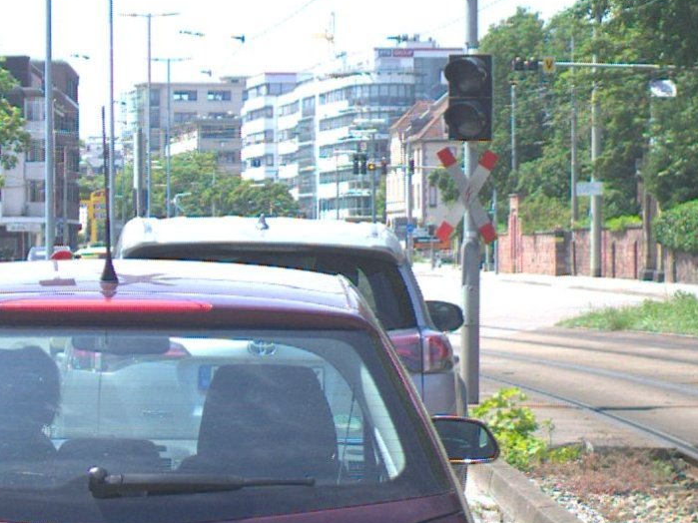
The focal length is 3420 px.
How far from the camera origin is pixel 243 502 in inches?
248

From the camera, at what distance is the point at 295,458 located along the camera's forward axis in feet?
21.9

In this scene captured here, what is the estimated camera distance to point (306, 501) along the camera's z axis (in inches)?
293

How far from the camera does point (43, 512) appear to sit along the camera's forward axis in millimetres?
6357

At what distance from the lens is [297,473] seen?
665cm
